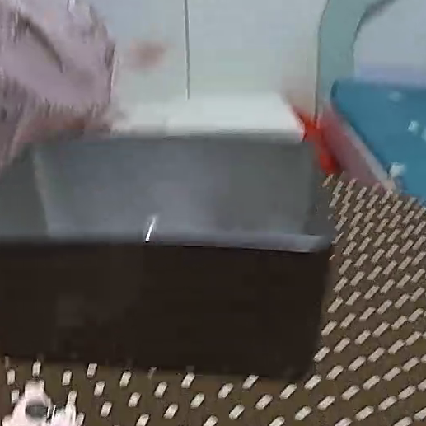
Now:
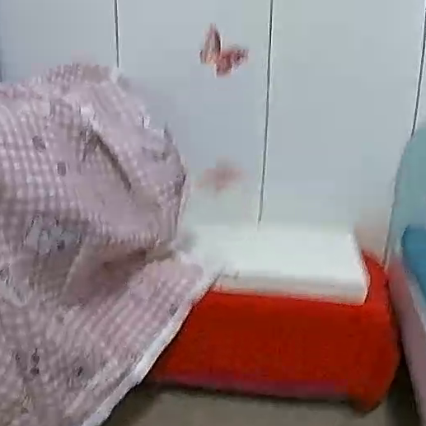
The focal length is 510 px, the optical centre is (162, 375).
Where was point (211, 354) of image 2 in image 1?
hidden
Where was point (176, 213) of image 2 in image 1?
[109, 84]
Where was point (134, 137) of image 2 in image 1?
[61, 17]
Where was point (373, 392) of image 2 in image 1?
hidden
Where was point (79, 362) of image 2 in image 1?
hidden
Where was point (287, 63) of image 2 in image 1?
out of view
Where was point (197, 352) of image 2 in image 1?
hidden
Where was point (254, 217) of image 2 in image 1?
[183, 90]
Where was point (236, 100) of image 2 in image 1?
out of view
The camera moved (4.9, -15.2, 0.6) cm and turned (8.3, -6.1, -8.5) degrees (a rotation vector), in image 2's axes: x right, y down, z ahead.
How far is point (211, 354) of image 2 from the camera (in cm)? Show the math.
Same point in image 1: hidden, so can't triangulate
Depth: about 127.1 cm
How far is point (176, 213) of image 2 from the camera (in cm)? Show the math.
Same point in image 1: (109, 84)
Lens distortion: too large to triangulate
Depth: about 112.2 cm
